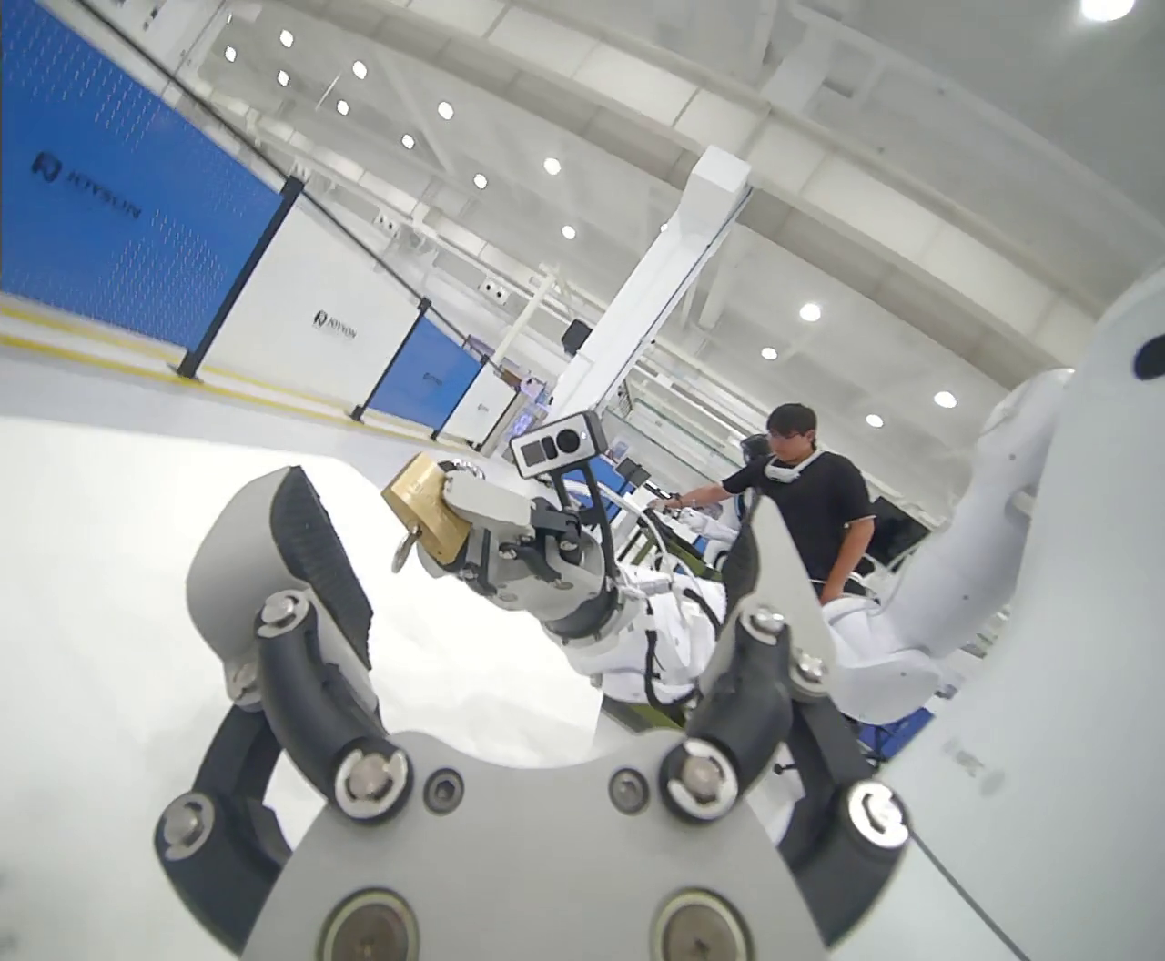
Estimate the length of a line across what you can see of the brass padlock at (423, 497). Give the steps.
Physical span ≈ 4.6 cm
Edge pixels: (402, 469), (461, 548)
Span in pixels = sqrt((461 - 402)^2 + (548 - 469)^2) = 99 px
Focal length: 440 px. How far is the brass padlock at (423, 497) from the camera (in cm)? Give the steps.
Depth = focal length * physical span / span in pixels = 440 * 4.6 / 99 = 20.4 cm
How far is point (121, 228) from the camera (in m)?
1.569
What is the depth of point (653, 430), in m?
5.541
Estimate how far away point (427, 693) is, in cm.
39.4
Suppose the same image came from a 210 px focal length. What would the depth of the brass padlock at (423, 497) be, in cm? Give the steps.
Depth = focal length * physical span / span in pixels = 210 * 4.6 / 99 = 9.8 cm
